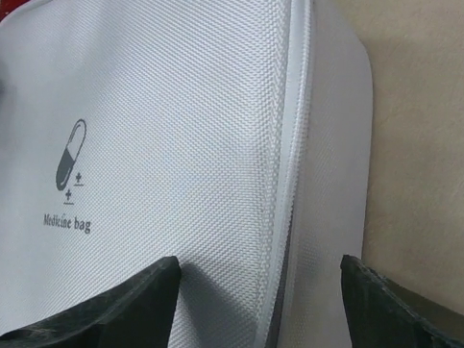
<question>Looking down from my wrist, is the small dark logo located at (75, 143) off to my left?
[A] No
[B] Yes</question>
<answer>[B] Yes</answer>
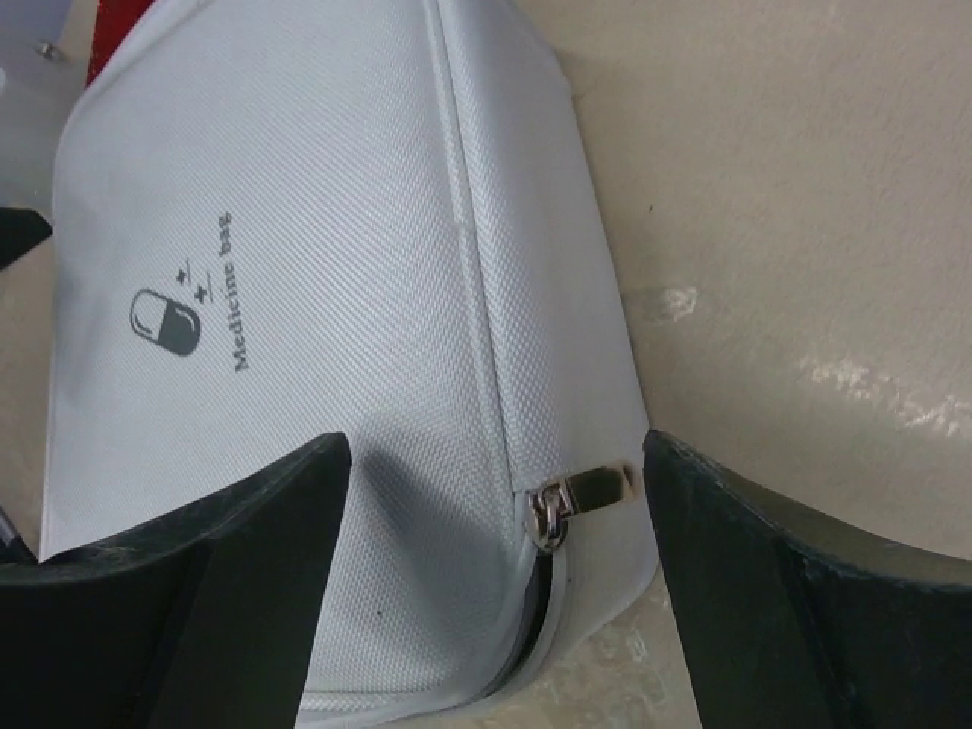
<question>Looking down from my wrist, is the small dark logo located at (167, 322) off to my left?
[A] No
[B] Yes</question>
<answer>[B] Yes</answer>
